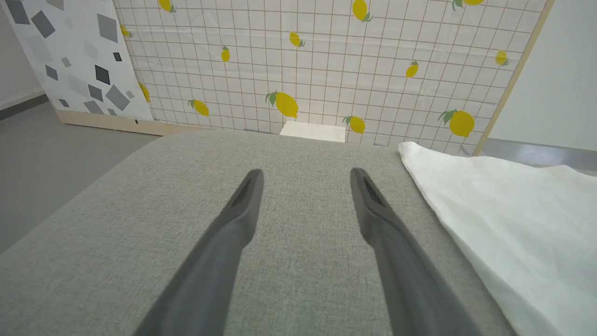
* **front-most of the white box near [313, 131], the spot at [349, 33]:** spot at [349, 33]
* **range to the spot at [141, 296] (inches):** 6
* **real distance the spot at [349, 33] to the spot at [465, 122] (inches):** 19
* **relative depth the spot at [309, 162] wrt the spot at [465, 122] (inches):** -18
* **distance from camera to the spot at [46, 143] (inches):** 38
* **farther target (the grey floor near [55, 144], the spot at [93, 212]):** grey floor near [55, 144]
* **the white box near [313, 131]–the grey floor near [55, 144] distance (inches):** 45
